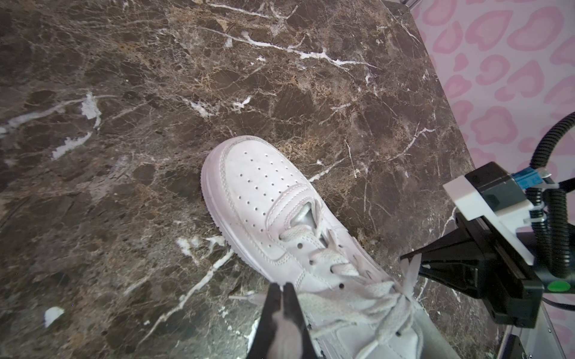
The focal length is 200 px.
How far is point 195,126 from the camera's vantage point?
202mm

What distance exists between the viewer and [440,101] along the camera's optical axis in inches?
19.13

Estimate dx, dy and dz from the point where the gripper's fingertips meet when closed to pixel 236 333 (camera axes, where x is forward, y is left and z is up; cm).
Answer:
(8.7, 3.8, -7.9)

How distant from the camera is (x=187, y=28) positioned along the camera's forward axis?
22.0 cm

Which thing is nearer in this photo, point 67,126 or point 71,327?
point 71,327

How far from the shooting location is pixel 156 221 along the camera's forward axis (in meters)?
0.170

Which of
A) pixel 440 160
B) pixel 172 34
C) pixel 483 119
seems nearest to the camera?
pixel 172 34

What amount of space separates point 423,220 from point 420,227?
0.020 metres

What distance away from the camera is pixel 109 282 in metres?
0.149

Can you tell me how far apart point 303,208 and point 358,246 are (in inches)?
2.51

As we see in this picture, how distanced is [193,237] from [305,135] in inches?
6.87

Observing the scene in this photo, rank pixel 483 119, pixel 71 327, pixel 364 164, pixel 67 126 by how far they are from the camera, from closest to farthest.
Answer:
pixel 71 327, pixel 67 126, pixel 364 164, pixel 483 119

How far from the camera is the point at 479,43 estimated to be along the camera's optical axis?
47.9 centimetres

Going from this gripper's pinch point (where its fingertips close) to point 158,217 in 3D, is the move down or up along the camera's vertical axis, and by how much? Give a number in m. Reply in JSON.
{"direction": "up", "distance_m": 0.020}

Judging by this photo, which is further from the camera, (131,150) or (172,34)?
(172,34)

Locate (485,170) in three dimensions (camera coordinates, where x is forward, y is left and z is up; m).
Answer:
(0.189, -0.194, 0.007)

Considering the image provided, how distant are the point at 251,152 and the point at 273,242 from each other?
0.224ft

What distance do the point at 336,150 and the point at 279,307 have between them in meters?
0.241

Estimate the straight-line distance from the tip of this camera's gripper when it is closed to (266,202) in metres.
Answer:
0.069

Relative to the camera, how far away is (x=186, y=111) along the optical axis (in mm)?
201

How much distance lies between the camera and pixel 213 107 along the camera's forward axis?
214 mm

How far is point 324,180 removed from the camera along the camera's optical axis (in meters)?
0.264

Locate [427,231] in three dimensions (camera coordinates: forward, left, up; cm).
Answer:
(34.9, -25.7, -8.5)

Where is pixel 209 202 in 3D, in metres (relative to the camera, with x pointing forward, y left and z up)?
(0.174, 0.061, -0.019)

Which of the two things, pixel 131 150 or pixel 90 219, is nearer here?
pixel 90 219

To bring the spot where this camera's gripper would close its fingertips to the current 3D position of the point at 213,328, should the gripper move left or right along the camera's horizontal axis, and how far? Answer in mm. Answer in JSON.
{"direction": "left", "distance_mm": 56}

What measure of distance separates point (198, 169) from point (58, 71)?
0.127 meters
